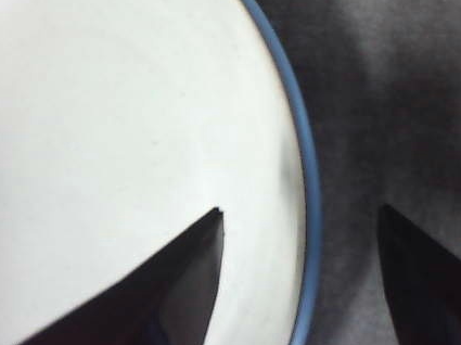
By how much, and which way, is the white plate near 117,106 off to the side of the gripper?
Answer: 6.3 cm left
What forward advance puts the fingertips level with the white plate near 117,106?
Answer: 5.3 cm
